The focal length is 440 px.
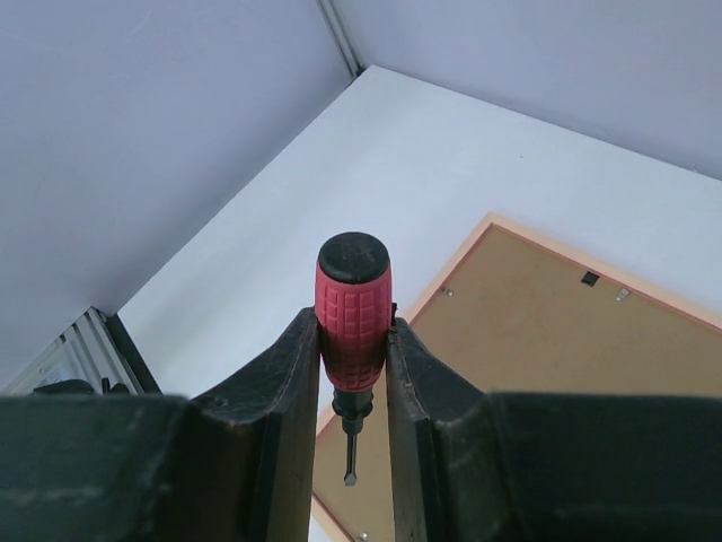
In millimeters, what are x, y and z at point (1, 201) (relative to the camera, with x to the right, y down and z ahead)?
(-550, -105, 666)

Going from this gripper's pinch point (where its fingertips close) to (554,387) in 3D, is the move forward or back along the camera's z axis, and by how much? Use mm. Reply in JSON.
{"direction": "forward", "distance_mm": 322}

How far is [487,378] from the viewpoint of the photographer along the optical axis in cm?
50.2

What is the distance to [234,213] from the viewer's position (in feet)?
2.71

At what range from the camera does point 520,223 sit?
59.5 cm

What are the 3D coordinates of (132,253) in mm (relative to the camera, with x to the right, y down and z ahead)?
(-440, -32, 839)

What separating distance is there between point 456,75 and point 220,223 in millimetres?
496

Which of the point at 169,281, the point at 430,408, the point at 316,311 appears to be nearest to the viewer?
the point at 430,408

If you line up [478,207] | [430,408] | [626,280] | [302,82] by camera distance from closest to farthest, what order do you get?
[430,408] → [626,280] → [478,207] → [302,82]

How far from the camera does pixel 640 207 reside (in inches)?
21.41

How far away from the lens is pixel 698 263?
0.49 metres

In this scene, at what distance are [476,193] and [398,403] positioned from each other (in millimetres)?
589

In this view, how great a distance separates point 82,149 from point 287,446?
795mm

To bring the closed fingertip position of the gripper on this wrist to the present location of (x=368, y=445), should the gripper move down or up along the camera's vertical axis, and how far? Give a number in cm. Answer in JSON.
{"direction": "down", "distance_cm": 18.6}

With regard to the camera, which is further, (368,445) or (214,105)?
(214,105)

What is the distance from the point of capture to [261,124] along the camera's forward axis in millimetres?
879

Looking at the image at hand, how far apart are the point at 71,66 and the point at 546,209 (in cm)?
70.8

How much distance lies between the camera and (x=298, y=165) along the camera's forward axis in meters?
0.83

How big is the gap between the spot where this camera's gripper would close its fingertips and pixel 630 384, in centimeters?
41.8

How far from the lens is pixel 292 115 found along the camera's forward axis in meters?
0.91

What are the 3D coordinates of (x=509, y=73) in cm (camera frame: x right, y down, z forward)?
(21.9, -29.4, 65.6)

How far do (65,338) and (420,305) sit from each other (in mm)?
682

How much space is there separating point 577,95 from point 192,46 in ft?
1.98

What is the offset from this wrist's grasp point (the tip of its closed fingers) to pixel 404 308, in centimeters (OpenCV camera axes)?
(5.9, 3.3, 44.6)

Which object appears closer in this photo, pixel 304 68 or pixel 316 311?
pixel 316 311

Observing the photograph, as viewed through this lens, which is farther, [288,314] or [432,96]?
[432,96]

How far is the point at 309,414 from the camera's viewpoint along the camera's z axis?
108 millimetres
